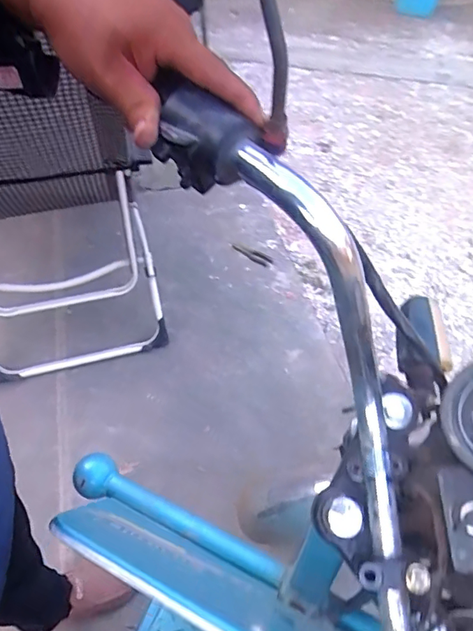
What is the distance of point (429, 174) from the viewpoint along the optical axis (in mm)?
1968

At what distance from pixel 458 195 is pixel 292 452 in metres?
1.32

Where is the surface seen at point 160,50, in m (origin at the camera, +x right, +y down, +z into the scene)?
(-0.047, -0.165, 0.301)

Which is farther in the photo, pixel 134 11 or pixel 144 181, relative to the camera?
pixel 144 181

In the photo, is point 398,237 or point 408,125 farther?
point 408,125

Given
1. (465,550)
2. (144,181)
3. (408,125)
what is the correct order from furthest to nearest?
(408,125), (144,181), (465,550)

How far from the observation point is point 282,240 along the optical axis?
178.3cm

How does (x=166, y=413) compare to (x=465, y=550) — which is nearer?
(x=465, y=550)

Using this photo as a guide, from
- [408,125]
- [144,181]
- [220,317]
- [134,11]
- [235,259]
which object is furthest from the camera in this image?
[408,125]

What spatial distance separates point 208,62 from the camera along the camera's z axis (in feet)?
1.01

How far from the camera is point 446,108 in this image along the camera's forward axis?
2.31 metres

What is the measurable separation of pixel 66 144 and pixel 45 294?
0.50 meters

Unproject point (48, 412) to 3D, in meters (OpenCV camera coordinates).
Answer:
(-0.522, 0.270, 1.344)

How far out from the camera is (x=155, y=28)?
11.63 inches

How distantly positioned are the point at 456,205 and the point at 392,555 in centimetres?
181.2

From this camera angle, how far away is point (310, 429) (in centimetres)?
129.4

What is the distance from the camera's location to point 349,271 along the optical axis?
308 mm

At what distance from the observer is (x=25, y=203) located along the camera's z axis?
1.26 meters

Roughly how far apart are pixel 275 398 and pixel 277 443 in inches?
5.84

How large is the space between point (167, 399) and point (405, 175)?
1.37 metres

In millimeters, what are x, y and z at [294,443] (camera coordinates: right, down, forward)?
(150, 331, 1245)

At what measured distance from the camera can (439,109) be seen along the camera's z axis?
91.34 inches

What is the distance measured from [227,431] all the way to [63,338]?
63.3cm
